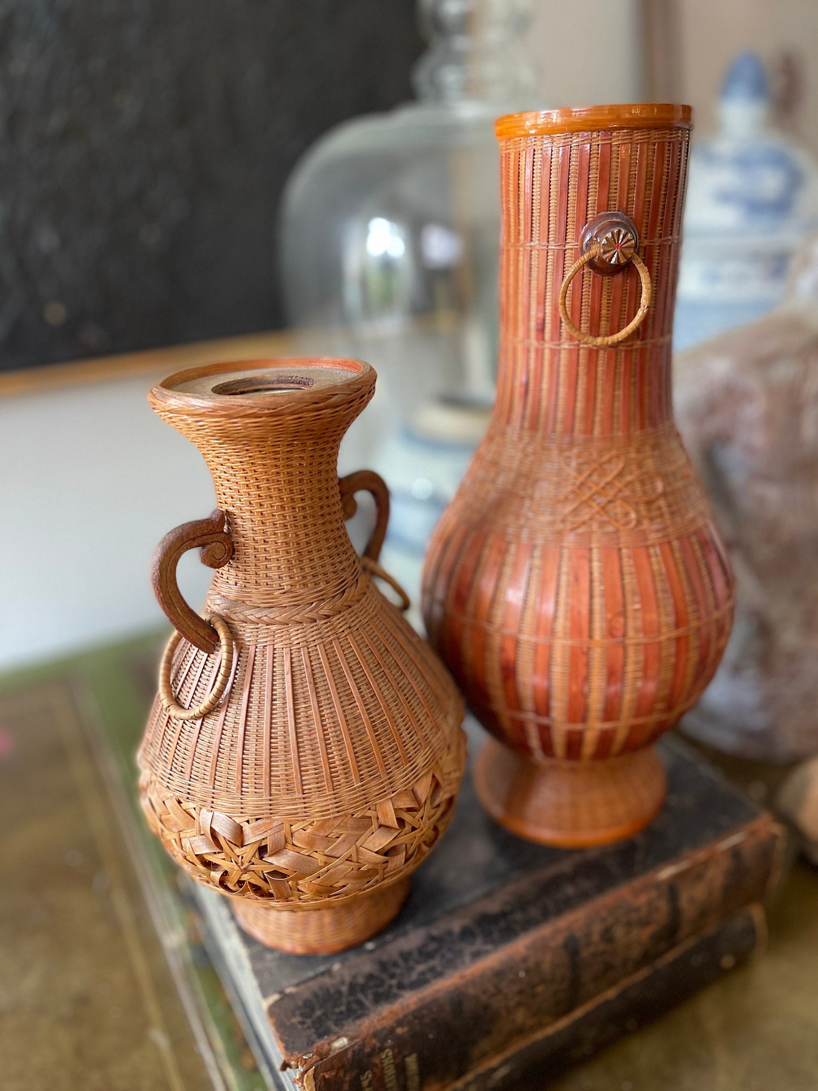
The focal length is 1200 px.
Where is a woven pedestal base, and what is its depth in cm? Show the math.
Pixel: (570, 795)
Endpoints: (476, 791), (662, 800)
Apparent size = √((662 - 476)² + (800 - 791)²) = 186 px
Real size ≈ 7.4 cm
Distance from the camera = focal length · real size / apparent size = 1200 · 7.4 / 186 = 47.7 cm
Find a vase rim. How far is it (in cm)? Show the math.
Pixel: (257, 384)
Endpoints: (148, 395), (373, 371)
Apparent size = √((373 - 148)² + (395 - 371)²) = 226 px
Real size ≈ 7.5 cm
Distance from the camera = focal length · real size / apparent size = 1200 · 7.5 / 226 = 39.8 cm
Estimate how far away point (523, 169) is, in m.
0.405
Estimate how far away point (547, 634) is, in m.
0.430
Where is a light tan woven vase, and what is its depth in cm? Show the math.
Pixel: (581, 491)
Endpoints: (565, 846), (598, 109)
Apparent size = √((598 - 565)² + (846 - 109)²) = 738 px
Real size ≈ 26.4 cm
Distance from the camera = focal length · real size / apparent size = 1200 · 26.4 / 738 = 42.9 cm
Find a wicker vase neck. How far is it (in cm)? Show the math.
Pixel: (595, 301)
Endpoints: (573, 439), (592, 121)
Apparent size = √((592 - 573)² + (439 - 121)²) = 319 px
Real size ≈ 10.9 cm
Distance from the camera = focal length · real size / apparent size = 1200 · 10.9 / 319 = 41.0 cm
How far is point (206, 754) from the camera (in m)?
0.394
